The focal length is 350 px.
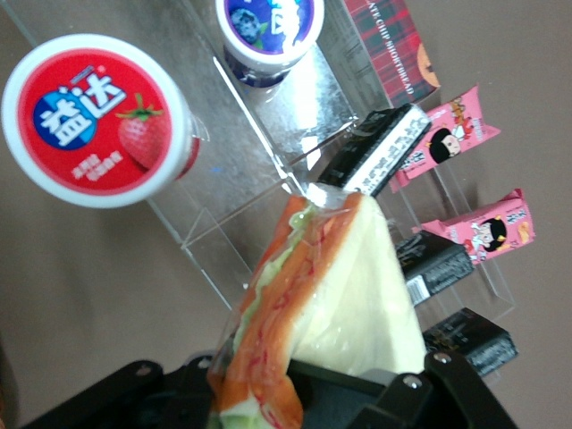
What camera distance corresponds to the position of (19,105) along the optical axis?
103mm

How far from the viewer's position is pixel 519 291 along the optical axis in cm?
43.5

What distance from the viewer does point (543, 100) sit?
0.398 m

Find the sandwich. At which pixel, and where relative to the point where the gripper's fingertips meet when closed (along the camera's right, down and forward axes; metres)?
[343, 295], offset (0.030, -0.024, -0.028)

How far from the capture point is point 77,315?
0.335 m

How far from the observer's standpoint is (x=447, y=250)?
0.244 metres

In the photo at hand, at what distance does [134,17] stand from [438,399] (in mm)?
218

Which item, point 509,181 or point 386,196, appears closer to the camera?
point 386,196

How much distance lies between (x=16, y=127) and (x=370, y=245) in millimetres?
127

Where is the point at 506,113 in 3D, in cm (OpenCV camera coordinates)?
(24.8, -11.7, 39.2)

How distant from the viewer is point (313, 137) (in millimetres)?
275

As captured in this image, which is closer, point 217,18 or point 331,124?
point 217,18

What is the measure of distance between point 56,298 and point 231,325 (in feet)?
0.964

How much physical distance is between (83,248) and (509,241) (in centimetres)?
41.6

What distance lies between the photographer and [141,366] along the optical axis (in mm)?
107

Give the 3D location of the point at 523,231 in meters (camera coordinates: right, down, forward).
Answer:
(0.233, 0.016, 0.341)

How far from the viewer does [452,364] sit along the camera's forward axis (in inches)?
4.00

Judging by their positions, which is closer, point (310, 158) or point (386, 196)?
point (310, 158)
